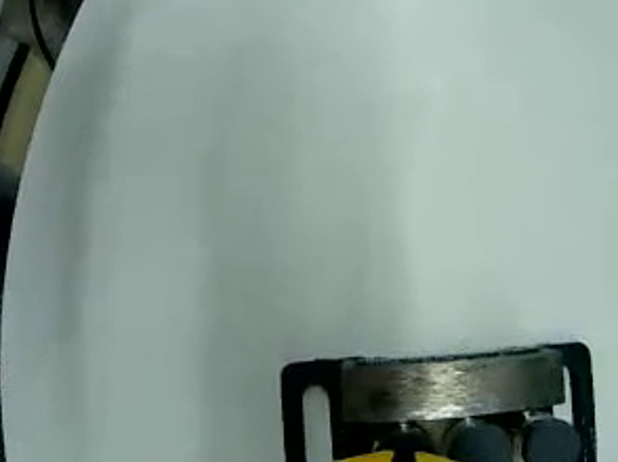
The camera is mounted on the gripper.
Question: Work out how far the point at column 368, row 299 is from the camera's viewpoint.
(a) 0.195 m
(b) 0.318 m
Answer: (a)

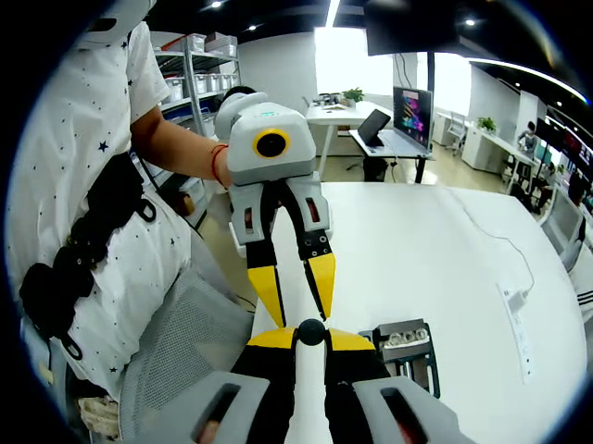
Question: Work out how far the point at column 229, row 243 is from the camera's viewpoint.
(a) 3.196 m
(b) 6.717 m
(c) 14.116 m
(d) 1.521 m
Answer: (d)

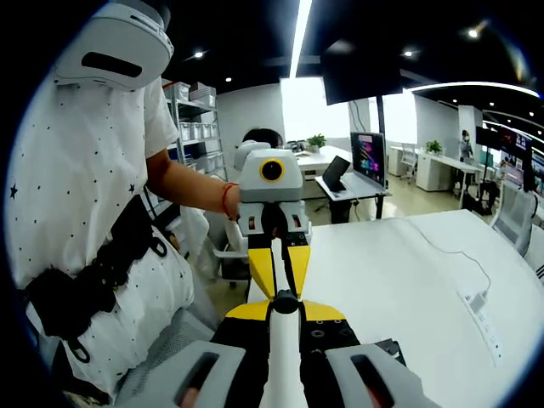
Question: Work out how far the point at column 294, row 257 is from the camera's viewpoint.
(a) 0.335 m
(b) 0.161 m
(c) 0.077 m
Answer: (b)

